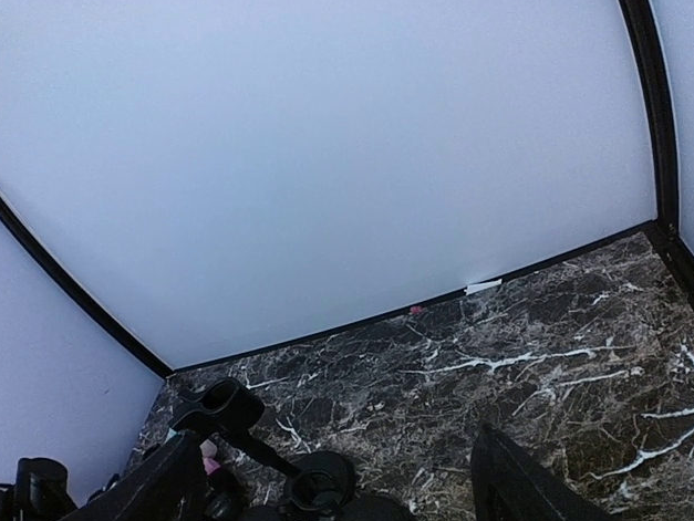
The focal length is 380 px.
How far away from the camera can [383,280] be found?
2.089 feet

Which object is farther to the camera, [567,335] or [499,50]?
[567,335]

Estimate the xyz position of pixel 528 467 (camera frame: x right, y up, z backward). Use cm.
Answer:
(4.0, -4.6, -6.9)

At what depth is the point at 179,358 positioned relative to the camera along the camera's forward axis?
909mm

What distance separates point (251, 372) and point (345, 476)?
35.9cm

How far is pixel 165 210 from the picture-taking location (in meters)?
0.607

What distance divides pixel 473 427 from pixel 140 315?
772 mm

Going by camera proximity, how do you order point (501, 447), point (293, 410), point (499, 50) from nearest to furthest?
point (501, 447)
point (499, 50)
point (293, 410)

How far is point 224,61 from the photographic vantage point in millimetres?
438

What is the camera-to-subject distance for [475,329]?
0.526 metres

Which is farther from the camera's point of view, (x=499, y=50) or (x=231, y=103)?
(x=231, y=103)

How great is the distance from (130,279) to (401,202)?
23.63 inches

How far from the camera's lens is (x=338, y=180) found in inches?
20.97

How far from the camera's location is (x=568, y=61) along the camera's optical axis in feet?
1.222

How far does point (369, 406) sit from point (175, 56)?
0.569m

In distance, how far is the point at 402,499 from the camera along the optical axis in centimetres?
38.7

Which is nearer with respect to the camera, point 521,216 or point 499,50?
point 499,50

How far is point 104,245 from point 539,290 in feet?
2.667

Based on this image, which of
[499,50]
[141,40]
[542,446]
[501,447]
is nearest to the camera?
[501,447]

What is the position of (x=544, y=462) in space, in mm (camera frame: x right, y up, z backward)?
(213, -217, -330)

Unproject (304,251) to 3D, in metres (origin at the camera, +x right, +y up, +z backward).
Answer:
(-0.069, 0.015, -0.621)

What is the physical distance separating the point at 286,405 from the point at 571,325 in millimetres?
466

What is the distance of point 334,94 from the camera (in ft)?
1.488
